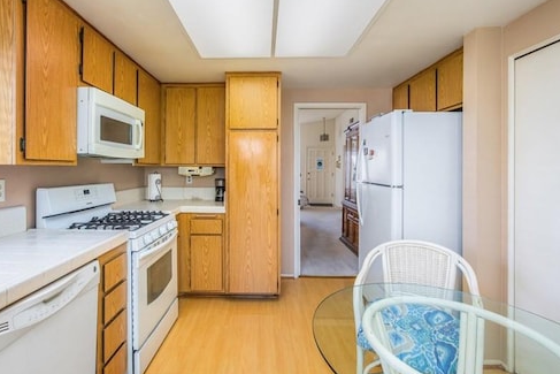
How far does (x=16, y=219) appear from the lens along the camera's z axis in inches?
59.3

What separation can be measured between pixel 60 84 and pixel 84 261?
1017 millimetres

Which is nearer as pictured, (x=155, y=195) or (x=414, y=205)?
(x=414, y=205)

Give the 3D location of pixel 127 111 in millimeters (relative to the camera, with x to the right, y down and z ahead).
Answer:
(-1168, -578, 2067)

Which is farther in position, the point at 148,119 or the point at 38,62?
the point at 148,119

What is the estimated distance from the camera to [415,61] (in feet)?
8.69

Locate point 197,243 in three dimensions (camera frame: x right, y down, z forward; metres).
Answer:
(-0.85, 0.56, 2.84)

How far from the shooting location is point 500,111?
2.10 m

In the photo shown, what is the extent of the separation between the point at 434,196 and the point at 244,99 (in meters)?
1.86

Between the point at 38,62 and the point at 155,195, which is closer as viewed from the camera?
the point at 38,62

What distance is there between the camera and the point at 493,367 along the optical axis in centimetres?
147

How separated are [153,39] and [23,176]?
1263 mm

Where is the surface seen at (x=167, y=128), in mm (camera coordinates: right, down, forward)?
(-1275, -660, 3100)

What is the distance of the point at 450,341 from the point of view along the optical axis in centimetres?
145

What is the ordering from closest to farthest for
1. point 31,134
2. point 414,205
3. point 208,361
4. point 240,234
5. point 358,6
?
point 31,134 → point 358,6 → point 208,361 → point 414,205 → point 240,234

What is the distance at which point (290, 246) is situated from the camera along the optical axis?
359 cm

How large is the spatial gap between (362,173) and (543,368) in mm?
1843

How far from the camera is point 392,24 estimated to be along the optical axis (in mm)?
1937

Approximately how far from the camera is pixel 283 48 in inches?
88.2

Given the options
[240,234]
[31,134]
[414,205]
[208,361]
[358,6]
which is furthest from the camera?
[240,234]

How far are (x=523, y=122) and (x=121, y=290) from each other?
8.75ft

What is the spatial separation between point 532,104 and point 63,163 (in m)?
2.83

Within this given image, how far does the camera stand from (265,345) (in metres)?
2.19
